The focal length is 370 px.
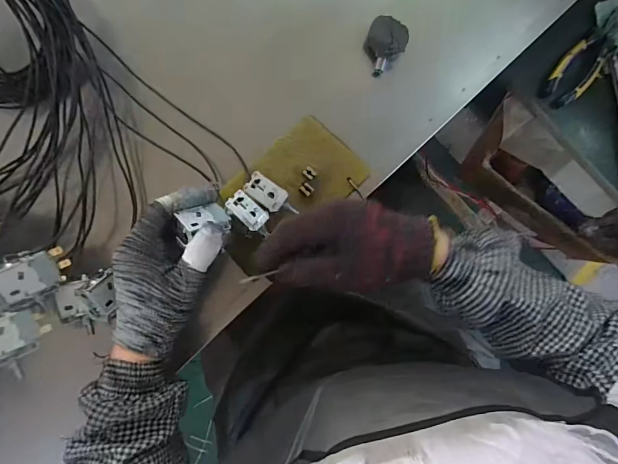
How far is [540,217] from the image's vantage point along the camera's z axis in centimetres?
57.5

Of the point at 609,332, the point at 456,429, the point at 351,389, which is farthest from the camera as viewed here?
the point at 609,332

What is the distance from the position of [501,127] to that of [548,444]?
47.9 centimetres

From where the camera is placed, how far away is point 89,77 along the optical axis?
0.382 meters

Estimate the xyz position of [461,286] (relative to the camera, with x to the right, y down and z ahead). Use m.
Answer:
(0.128, 0.046, 0.305)

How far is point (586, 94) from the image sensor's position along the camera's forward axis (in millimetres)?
486

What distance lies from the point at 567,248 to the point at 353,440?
0.571 m

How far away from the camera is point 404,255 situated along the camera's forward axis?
0.299 meters

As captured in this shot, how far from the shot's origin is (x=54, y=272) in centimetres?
35.3

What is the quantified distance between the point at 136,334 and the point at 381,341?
261 millimetres

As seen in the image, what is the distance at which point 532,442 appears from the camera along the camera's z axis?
0.194 metres

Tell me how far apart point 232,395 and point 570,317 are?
0.384 meters

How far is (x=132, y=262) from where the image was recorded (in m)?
0.312

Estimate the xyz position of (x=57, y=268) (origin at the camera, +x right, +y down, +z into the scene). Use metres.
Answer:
(-0.233, 0.035, 0.359)

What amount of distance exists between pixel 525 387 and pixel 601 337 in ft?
0.336

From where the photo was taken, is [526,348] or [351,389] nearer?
[351,389]

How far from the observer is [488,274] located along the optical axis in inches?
11.50

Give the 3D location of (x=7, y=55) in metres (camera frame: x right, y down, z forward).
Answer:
(-0.311, -0.182, 0.407)

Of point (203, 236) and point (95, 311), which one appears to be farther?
point (95, 311)

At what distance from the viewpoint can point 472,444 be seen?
8.19 inches

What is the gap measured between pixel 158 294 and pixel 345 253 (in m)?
0.156

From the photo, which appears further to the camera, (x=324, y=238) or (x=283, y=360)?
(x=283, y=360)

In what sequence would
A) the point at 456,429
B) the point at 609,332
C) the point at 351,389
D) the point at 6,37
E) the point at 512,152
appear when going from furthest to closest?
the point at 512,152 > the point at 6,37 > the point at 609,332 > the point at 351,389 > the point at 456,429
